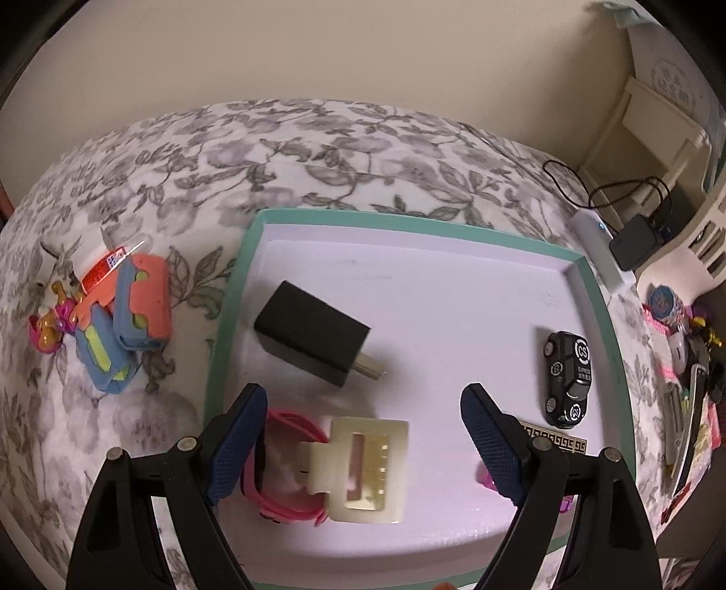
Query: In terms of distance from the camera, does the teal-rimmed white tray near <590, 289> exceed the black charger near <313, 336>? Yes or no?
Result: Yes
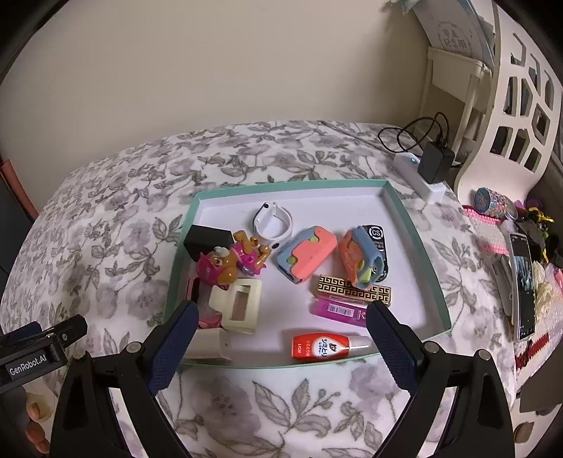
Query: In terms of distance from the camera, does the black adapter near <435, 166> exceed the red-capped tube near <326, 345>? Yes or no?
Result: Yes
